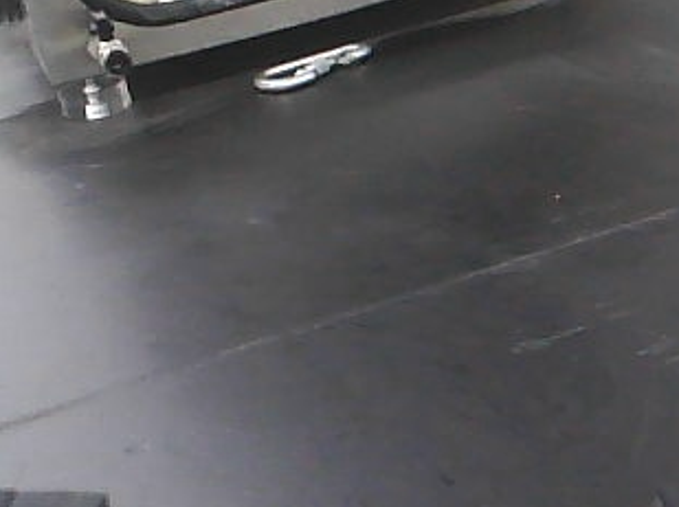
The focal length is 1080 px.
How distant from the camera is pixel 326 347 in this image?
47.4 cm

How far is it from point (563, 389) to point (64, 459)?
0.199 m

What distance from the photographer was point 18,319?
1.803ft

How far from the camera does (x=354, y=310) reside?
0.502 meters

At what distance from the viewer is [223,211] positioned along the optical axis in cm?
63.1

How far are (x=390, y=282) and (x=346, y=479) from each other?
0.490 feet

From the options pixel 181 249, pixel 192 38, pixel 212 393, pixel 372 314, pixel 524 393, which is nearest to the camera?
pixel 524 393

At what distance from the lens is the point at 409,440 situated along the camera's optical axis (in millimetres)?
405

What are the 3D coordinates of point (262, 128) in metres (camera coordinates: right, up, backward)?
(-0.052, 0.086, -0.746)

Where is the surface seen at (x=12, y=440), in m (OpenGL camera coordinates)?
(-0.135, -0.077, -0.453)

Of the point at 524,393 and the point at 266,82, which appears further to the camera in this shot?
the point at 266,82

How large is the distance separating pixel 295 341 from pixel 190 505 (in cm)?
11.1

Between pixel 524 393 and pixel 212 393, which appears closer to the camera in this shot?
pixel 524 393

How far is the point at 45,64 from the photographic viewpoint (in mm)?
797

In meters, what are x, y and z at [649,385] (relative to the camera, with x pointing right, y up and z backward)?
(0.120, -0.051, -0.414)

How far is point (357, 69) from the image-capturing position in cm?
82.7

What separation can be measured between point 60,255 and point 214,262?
9.9cm

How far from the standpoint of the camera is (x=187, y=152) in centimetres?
72.8

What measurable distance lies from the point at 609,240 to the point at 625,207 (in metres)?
0.037

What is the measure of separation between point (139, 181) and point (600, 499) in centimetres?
41.6

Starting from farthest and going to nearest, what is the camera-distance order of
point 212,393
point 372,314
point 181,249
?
point 181,249 > point 372,314 > point 212,393

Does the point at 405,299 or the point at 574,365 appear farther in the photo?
the point at 405,299

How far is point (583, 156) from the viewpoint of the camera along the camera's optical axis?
0.621m
